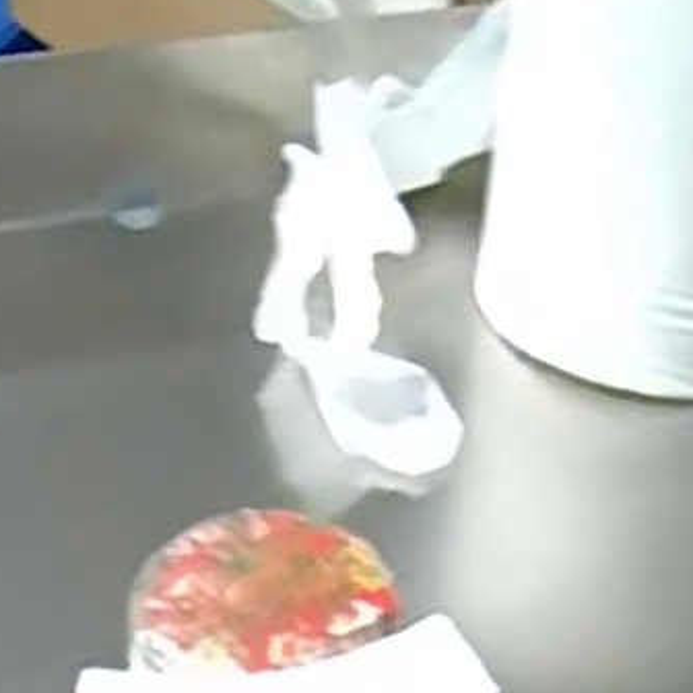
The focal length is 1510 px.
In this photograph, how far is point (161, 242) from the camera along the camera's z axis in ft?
2.614

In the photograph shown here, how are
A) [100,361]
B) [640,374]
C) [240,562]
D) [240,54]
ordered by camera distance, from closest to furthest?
1. [240,562]
2. [640,374]
3. [240,54]
4. [100,361]

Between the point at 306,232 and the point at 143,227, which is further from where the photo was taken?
the point at 143,227

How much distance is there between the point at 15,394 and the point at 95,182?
0.148 m

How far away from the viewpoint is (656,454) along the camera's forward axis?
2.358ft

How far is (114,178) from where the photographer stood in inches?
31.26

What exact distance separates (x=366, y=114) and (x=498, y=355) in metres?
0.143

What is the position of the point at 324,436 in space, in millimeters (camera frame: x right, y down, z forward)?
(-10, 42, 707)

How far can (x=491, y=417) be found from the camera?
747 millimetres

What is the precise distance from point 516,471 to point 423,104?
19.3 cm

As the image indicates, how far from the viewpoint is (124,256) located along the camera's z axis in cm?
79.8

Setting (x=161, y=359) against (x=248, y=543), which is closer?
(x=248, y=543)

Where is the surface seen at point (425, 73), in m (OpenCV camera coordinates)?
(0.041, -0.140, 0.773)

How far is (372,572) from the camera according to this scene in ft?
1.635

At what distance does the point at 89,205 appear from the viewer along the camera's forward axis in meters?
0.797

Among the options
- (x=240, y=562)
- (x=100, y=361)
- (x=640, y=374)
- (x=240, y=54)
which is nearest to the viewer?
(x=240, y=562)

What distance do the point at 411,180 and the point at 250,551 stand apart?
1.104ft

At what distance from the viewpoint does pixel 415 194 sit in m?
0.797

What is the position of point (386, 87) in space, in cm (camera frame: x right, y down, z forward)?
(2.0, -13.2, 76.8)

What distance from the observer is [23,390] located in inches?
34.01

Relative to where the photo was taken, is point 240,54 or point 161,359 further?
point 161,359

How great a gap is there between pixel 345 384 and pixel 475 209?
0.181m

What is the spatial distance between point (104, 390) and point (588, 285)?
0.321 metres
